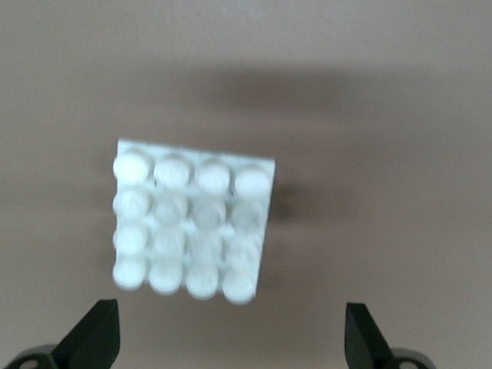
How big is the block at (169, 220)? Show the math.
True size ≈ 12.5 cm
Edge pixels: (114, 213), (264, 233)
Apparent size = √((264 - 114)² + (233 - 213)²) = 151 px
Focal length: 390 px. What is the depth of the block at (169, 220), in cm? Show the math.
Depth = focal length × true size / apparent size = 390 × 12.5 / 151 = 32.3 cm
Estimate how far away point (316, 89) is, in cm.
29.7
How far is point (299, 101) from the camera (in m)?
0.30
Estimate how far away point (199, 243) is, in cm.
32.9
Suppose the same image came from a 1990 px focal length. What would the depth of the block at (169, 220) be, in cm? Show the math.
Depth = focal length × true size / apparent size = 1990 × 12.5 / 151 = 164.7 cm
